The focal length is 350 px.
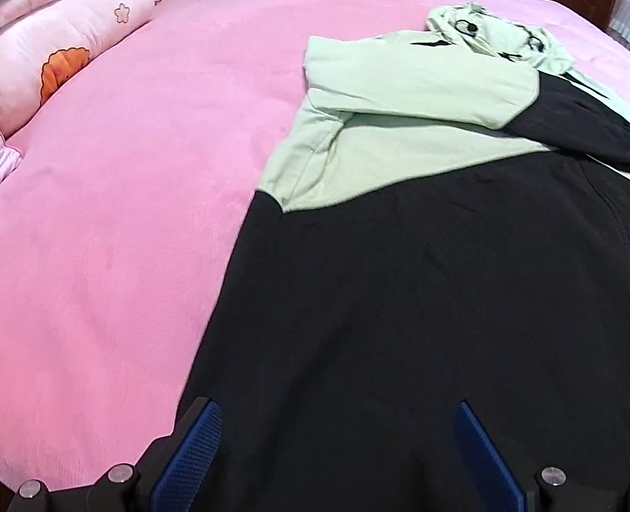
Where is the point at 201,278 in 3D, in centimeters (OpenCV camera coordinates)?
(-6.8, 1.2, 20.3)

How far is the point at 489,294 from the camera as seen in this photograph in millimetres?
175

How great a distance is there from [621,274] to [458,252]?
120 millimetres

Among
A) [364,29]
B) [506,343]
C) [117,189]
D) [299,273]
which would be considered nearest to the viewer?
[506,343]

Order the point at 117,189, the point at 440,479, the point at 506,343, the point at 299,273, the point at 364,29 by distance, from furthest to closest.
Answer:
1. the point at 364,29
2. the point at 117,189
3. the point at 299,273
4. the point at 506,343
5. the point at 440,479

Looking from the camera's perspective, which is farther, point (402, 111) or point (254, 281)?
point (402, 111)

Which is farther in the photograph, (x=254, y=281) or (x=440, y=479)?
(x=254, y=281)

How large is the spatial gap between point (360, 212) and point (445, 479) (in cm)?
15.8

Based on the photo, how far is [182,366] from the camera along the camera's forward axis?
0.172 meters

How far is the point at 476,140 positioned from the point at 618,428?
0.236 m

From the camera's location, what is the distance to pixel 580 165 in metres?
0.245

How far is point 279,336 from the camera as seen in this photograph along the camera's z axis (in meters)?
0.172

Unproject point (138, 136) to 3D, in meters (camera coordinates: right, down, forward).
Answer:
(-0.174, -0.123, 0.304)

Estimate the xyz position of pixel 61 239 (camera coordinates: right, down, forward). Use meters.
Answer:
(-0.208, -0.022, 0.234)

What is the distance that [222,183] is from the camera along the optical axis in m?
0.252

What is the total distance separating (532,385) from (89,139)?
443 millimetres

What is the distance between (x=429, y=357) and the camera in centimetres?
15.9

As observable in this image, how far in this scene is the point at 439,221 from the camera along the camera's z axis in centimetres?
21.0

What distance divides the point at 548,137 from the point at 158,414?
1.201ft

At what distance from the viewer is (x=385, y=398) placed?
15.0 cm

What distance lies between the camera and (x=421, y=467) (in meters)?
0.129

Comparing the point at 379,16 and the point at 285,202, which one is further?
the point at 379,16

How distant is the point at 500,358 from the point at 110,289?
23.6 cm
